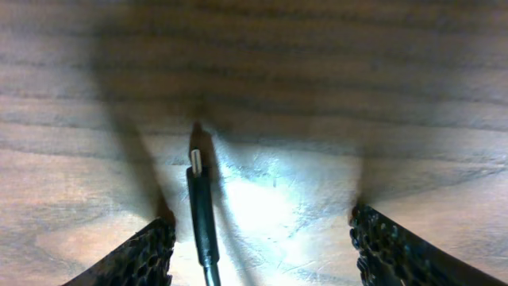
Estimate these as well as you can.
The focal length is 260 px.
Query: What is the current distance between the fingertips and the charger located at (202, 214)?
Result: 2.7 cm
